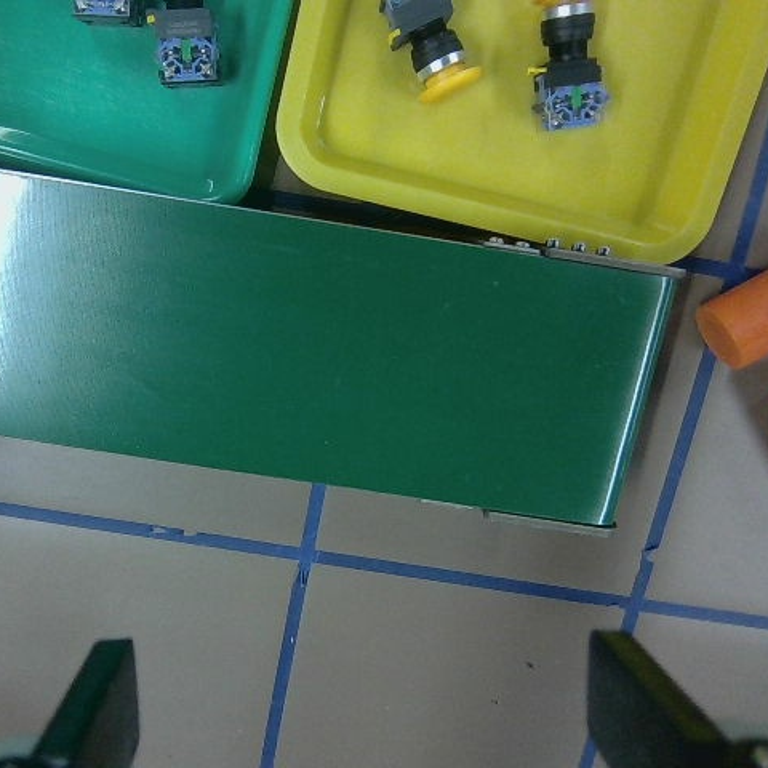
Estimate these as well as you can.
[INFO] the shallow green plastic tray at (16,84) horizontal offset from tool tip: 186 mm to the left.
[INFO] forward gap from the jaw tips along the tool axis to the shallow green plastic tray at (16,84): 315 mm.
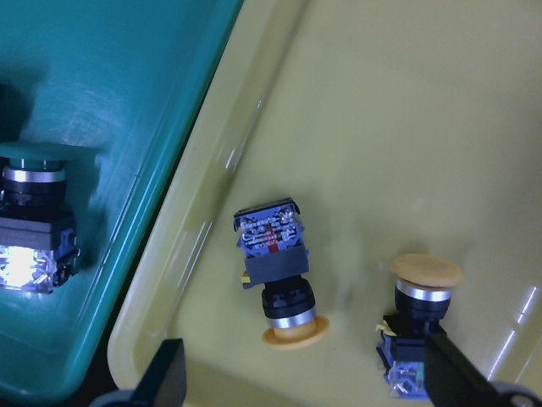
[INFO] the shallow green plastic tray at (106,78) horizontal offset from tool tip: 106 mm to the left.
[INFO] forward gap from the jaw tips along the tool axis to the shallow green plastic tray: 74 mm.
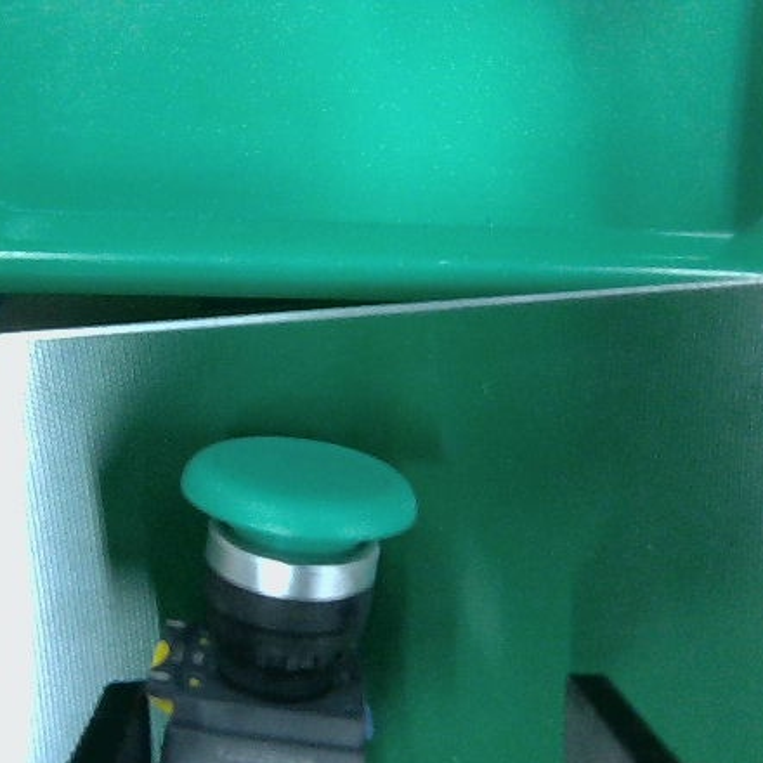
[INFO] forward gap from the jaw tips along the tool axis to the shallow green plastic tray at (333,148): 62 mm.
